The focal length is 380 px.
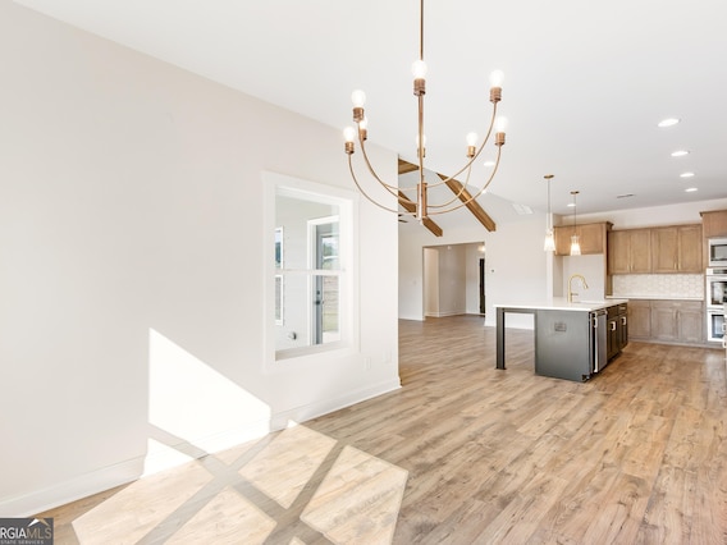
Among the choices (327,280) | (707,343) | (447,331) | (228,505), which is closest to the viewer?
(228,505)

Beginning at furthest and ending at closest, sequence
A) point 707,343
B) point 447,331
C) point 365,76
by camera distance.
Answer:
point 447,331
point 707,343
point 365,76

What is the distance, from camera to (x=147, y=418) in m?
2.51

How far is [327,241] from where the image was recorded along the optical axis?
480 centimetres

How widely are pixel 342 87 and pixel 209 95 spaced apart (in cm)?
97

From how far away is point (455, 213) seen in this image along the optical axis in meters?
9.81

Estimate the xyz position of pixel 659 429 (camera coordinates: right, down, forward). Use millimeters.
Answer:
(2432, 1285, 3013)

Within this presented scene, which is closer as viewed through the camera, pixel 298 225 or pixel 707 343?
pixel 298 225

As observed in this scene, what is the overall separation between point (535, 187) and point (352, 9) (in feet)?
15.9

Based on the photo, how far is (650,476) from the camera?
229 cm

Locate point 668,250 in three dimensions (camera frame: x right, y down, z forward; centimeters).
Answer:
(570, -42, 684)

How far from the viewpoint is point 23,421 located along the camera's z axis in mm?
2092

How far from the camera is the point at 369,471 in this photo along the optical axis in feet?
8.02

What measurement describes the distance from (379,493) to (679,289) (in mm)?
7756

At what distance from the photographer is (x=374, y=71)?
2638 millimetres

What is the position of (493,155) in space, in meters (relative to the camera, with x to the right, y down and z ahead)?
(1.53, -1.37, 4.40)

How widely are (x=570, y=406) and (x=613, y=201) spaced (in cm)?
486

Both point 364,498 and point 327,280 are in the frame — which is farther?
point 327,280

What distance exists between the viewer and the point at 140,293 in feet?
8.17

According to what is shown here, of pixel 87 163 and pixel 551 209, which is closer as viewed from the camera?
pixel 87 163

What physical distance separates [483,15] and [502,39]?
0.27 metres

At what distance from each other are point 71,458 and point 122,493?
343 mm

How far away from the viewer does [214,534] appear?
1.89 metres
